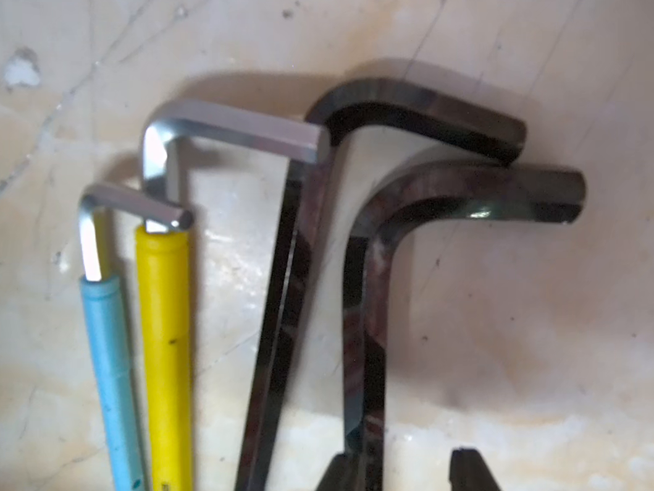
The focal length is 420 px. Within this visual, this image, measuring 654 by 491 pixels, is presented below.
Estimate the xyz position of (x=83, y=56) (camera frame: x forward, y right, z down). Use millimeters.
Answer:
(88, -44, -33)

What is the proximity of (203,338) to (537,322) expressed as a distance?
81 mm

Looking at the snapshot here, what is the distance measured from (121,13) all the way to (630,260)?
0.380 ft

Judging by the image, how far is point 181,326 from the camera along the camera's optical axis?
9.8 cm

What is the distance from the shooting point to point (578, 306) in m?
0.09

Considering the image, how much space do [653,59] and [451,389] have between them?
0.271 feet

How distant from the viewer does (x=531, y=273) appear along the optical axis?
0.09 m

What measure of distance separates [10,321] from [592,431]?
149mm

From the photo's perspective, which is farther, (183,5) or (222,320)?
(222,320)

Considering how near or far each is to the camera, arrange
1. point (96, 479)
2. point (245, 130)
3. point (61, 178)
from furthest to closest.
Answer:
1. point (96, 479)
2. point (61, 178)
3. point (245, 130)

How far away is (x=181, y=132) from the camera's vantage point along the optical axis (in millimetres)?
81

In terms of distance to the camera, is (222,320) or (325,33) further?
(222,320)

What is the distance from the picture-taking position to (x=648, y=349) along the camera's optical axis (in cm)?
9.4

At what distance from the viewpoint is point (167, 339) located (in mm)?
98

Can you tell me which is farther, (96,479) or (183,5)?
(96,479)

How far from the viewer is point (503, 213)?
0.08 meters

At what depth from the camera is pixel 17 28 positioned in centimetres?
8.8

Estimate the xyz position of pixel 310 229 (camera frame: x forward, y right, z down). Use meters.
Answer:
(0.087, -0.002, -0.003)

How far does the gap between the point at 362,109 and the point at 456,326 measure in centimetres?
5.3

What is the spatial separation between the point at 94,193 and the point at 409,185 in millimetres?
61

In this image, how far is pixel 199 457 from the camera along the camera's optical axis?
0.12 metres

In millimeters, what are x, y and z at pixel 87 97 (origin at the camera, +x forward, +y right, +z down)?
(90, -45, -27)

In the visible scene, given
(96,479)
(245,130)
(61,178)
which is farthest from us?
(96,479)
